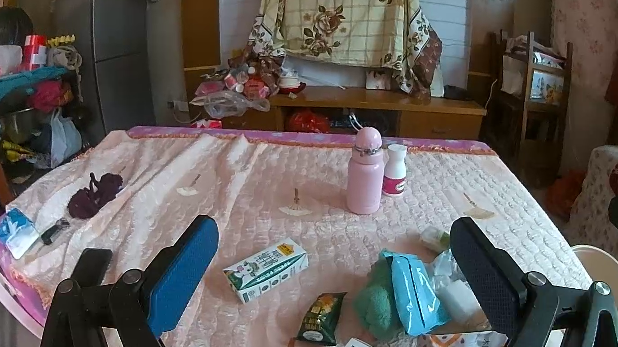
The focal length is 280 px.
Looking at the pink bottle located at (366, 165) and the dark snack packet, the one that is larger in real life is the pink bottle.
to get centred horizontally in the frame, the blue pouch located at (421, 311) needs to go left.
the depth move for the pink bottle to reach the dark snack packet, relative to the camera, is closer
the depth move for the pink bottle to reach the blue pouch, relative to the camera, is closer
